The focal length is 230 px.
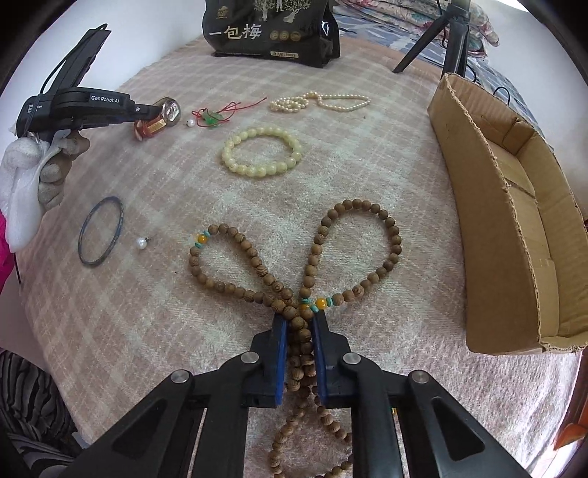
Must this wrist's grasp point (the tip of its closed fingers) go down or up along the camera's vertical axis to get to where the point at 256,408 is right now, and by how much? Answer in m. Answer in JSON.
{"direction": "down", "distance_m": 0.049}

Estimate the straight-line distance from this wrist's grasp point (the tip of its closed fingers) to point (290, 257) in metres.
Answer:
0.036

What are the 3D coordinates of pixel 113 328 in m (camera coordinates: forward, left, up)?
(0.120, 0.135, -0.053)

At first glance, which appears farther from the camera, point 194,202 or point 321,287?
point 194,202

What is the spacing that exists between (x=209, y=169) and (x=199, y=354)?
0.136 metres

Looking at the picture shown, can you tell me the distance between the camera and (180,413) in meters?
0.048

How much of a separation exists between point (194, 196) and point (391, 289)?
0.150m

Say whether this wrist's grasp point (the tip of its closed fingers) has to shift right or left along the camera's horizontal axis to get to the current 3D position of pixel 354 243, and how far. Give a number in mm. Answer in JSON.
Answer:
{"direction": "right", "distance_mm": 35}

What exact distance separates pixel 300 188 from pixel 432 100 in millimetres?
197

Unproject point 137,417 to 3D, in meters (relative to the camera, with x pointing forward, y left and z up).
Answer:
(0.041, 0.047, -0.048)

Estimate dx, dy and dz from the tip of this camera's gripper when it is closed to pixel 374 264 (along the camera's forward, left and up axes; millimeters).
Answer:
(3, -47, 31)

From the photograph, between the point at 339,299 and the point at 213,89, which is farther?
the point at 213,89

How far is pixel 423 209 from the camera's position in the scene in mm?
145

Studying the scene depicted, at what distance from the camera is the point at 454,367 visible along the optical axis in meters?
0.106

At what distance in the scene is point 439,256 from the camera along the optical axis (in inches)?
5.21

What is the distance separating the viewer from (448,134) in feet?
0.468

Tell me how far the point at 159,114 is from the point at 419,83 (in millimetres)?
359

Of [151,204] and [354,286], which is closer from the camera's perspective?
[354,286]

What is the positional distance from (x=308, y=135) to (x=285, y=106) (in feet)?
0.175

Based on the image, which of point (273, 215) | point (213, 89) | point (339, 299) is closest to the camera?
point (339, 299)

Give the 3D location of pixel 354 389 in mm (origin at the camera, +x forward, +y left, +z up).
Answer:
(64, -19, -44)

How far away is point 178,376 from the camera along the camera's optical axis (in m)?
0.063

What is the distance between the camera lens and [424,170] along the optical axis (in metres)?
0.159

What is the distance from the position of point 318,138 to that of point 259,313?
0.475 ft

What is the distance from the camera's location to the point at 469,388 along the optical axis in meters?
0.099

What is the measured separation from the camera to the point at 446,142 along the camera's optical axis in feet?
0.494

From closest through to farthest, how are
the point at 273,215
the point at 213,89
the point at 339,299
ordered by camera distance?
the point at 339,299 < the point at 273,215 < the point at 213,89
